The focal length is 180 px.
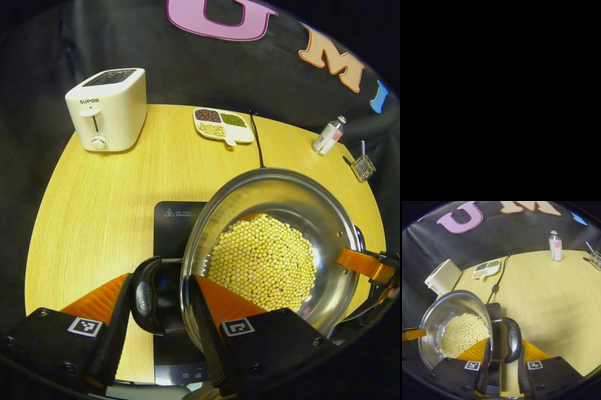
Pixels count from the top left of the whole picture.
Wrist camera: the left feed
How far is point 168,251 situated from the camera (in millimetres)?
202

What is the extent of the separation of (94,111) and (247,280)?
0.34 m

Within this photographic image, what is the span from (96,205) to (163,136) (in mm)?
242

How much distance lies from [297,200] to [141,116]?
363 mm

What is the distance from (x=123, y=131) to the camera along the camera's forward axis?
27.5 centimetres

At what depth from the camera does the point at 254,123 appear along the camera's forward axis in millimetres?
522

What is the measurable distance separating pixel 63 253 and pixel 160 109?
48.8 centimetres

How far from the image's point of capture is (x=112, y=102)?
0.21 m

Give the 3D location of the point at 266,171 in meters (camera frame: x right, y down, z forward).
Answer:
(0.078, -0.036, 0.195)

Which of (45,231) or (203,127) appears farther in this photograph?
(203,127)

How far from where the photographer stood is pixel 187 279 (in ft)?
0.42

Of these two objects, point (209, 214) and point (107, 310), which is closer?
point (107, 310)

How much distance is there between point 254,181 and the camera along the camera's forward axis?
0.19m

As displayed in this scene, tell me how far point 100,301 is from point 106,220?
189 mm

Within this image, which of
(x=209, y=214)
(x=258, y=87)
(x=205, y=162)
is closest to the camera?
(x=209, y=214)

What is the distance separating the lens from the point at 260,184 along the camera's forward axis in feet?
0.66

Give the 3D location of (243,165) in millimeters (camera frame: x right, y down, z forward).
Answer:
(102, -86, 389)

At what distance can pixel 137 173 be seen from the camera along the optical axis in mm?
312

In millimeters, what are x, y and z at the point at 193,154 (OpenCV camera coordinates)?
(-12, -111, 373)

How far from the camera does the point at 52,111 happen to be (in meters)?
0.26

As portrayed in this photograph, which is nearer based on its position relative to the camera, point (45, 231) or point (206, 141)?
point (45, 231)

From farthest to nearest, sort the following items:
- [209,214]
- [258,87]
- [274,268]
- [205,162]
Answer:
[258,87]
[205,162]
[274,268]
[209,214]

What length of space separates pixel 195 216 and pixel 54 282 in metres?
0.24
